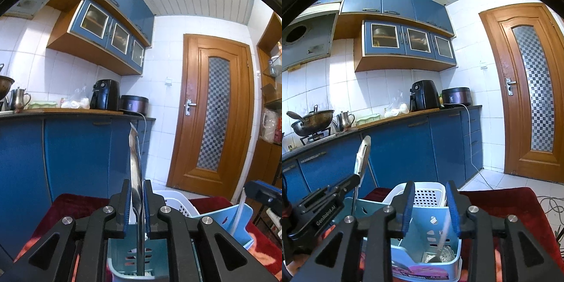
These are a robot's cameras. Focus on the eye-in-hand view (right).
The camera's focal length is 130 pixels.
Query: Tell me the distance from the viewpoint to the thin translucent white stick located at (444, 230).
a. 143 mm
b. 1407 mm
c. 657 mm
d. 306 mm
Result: a
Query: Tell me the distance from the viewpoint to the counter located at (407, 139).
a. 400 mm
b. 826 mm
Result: b
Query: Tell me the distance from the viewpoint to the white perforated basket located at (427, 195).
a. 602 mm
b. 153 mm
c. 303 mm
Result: c
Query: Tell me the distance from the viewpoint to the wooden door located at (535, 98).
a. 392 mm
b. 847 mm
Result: b
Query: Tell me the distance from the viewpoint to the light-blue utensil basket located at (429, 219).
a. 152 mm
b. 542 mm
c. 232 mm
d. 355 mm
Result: a
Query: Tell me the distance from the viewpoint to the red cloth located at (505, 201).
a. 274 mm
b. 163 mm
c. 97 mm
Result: a
